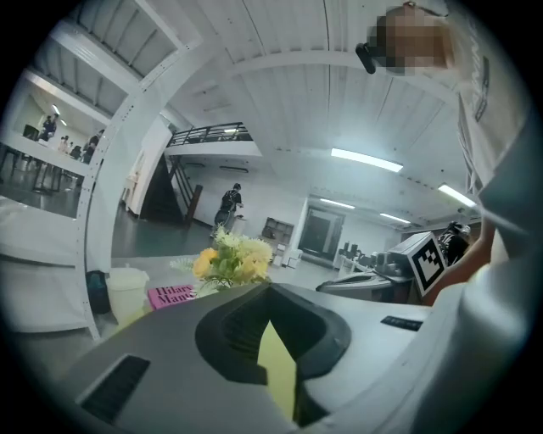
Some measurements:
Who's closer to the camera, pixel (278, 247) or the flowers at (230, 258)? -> Going with the flowers at (230, 258).
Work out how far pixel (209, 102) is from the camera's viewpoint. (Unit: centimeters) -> Looks like 477.3cm.
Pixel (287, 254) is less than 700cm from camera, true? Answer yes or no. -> Yes.
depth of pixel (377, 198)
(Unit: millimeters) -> Estimated at 3412mm.
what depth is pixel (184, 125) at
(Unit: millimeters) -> That's 5533mm.
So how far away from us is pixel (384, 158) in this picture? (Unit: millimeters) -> Somewhere near 1865mm.
